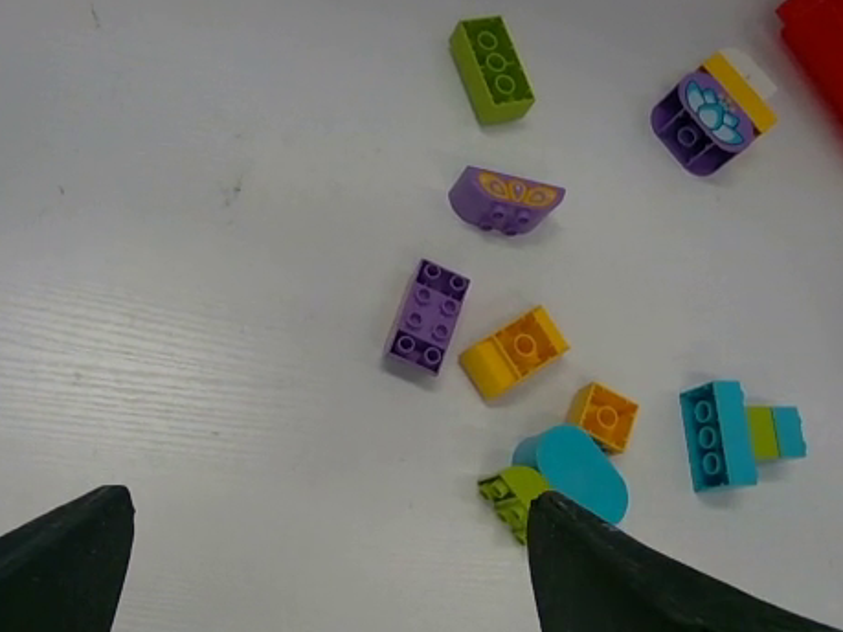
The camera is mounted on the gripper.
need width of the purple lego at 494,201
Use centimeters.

3.1 cm

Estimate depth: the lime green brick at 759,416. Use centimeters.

42.5 cm

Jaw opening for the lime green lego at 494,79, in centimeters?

3.7 cm

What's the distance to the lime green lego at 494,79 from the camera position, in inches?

17.5 in

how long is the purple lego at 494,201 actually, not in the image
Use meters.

0.059 m

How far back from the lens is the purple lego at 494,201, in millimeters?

414 mm

